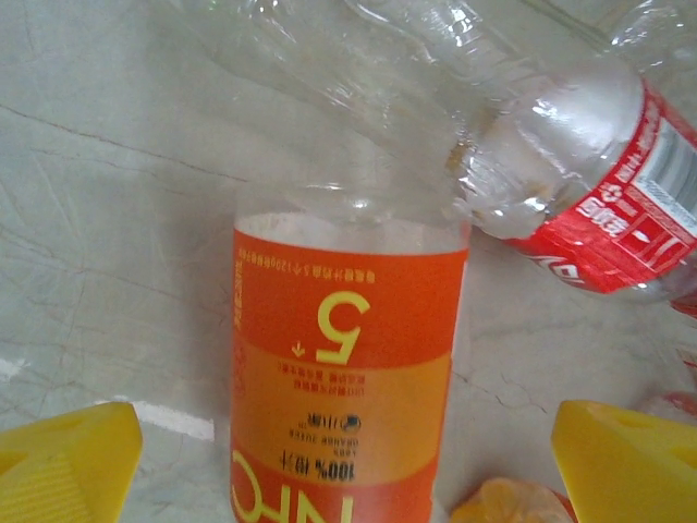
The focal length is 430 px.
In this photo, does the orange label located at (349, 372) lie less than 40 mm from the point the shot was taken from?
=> no
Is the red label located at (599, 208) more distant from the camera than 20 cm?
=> no
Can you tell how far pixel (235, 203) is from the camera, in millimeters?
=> 132 mm
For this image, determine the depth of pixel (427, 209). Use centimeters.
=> 16 cm
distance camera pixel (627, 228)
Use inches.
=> 5 in
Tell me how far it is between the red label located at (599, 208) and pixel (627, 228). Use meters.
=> 0.01 m
